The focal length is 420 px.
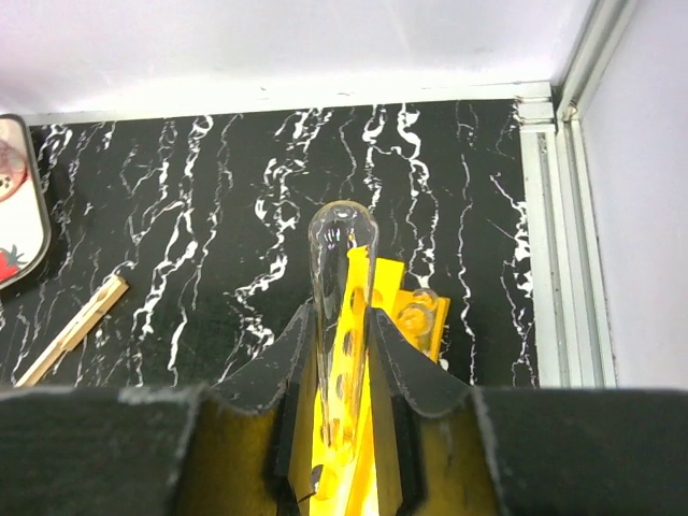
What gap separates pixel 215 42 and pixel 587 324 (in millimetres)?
496

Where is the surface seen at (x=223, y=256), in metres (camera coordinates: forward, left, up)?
(0.455, 0.135, 0.007)

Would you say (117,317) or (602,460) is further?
(117,317)

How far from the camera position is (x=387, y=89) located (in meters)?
0.50

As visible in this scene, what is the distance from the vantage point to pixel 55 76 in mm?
532

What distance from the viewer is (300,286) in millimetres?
427

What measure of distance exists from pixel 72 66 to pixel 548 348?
2.053ft

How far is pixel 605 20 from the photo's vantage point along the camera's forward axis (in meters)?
0.38

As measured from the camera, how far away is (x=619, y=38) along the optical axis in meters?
0.39

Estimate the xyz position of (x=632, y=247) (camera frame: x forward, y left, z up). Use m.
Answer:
(0.377, -0.257, 0.013)

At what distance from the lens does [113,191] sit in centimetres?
51.4

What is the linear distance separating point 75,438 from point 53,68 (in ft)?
2.13

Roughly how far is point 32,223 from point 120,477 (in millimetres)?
605

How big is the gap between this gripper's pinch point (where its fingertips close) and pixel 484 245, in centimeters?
29.5

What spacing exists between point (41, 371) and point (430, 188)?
0.45 meters

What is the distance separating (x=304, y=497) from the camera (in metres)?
0.10

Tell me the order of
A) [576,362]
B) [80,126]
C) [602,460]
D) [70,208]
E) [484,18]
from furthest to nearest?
[80,126] → [70,208] → [484,18] → [576,362] → [602,460]

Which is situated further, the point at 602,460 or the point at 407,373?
the point at 407,373

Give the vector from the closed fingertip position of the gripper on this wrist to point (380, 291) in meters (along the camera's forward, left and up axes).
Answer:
(0.166, -0.025, -0.002)

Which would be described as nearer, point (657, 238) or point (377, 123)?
point (657, 238)

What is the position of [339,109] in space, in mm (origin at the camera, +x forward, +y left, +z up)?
(499, 11, 182)

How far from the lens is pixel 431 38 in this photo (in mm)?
440

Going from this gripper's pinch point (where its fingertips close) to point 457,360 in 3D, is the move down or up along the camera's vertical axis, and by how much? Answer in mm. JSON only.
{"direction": "down", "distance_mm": 68}

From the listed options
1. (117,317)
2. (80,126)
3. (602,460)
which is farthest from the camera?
(80,126)

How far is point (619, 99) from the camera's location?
1.308 ft

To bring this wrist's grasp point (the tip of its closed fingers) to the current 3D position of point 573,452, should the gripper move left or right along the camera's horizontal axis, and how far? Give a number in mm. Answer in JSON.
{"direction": "right", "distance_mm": 18}

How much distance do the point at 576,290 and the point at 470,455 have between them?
1.436ft
